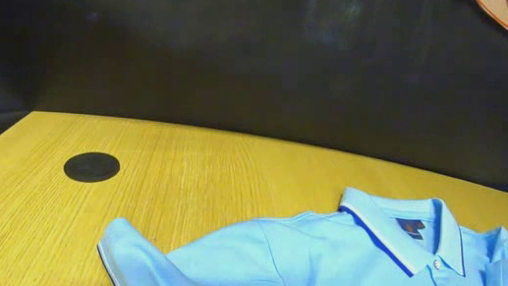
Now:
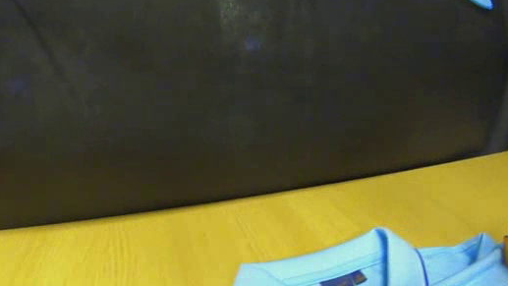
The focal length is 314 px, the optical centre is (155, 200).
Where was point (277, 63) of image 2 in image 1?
[397, 60]
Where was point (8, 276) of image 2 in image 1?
[145, 152]
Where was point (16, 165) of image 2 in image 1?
[182, 65]
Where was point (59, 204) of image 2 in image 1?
[201, 109]
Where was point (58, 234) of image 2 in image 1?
[192, 133]
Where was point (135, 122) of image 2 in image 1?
[291, 64]
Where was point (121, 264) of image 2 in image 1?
[251, 166]
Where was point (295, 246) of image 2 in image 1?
[373, 192]
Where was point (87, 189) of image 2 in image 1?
[231, 103]
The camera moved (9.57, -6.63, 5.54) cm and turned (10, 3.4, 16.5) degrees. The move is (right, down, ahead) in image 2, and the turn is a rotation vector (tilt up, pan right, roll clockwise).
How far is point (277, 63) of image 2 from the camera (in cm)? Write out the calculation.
Match in image 1: (397, 60)
Lens distortion: too large to triangulate
Depth ~ 23.2 cm
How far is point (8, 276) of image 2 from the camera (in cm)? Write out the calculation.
Match in image 1: (145, 152)
Lens distortion: too large to triangulate
Depth ~ 23.7 cm
